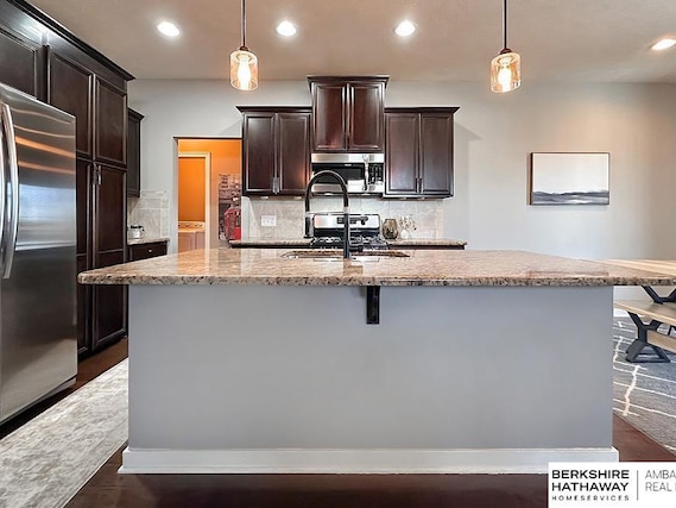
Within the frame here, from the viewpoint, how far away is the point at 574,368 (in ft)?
6.10

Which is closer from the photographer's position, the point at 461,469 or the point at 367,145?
the point at 461,469

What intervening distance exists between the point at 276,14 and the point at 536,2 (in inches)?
73.5

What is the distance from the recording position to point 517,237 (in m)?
5.10

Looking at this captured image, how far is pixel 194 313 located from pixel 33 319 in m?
1.23

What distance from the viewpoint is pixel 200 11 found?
3.35 m

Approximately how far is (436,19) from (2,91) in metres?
2.85

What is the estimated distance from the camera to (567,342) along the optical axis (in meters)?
1.85

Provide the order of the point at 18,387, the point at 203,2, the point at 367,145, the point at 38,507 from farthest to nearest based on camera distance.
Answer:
the point at 367,145 → the point at 203,2 → the point at 18,387 → the point at 38,507

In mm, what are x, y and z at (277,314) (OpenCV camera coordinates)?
(-247, 247, 1864)

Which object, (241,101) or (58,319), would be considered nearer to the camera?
(58,319)

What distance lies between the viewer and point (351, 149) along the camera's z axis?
4.42 metres

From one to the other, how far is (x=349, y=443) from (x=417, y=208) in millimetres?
3454

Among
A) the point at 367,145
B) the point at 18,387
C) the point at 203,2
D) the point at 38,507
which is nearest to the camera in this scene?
the point at 38,507

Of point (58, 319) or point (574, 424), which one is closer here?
point (574, 424)

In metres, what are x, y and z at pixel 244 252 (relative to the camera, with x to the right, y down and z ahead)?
(-0.54, -0.01, 2.61)

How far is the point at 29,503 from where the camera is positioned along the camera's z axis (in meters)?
1.70

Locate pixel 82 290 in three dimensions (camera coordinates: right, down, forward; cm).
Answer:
(-189, 27, 339)

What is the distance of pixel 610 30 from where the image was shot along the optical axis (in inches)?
144

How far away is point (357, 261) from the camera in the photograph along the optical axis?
206 centimetres

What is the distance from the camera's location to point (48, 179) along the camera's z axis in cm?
258

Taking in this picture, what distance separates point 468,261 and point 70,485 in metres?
1.89

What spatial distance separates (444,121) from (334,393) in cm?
346
